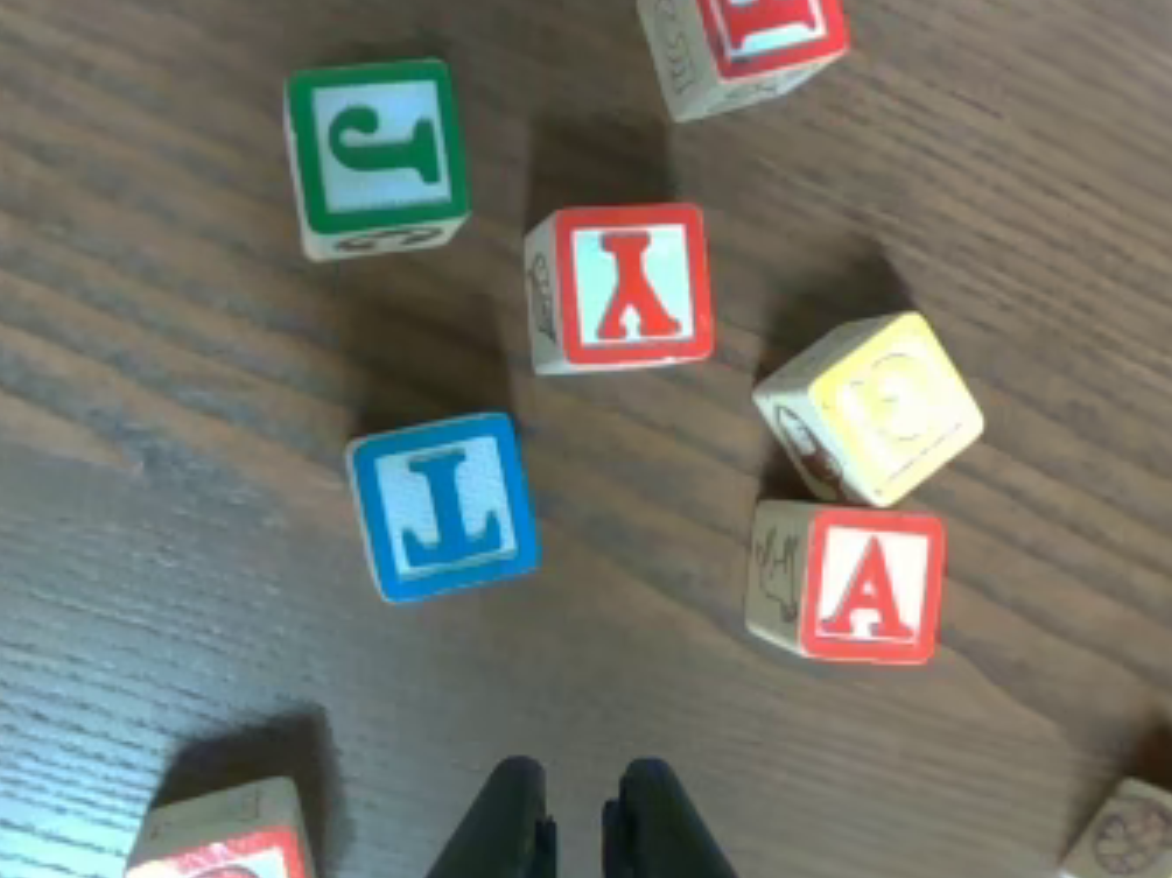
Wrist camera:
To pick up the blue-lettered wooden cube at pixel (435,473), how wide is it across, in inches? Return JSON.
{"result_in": 1.2}
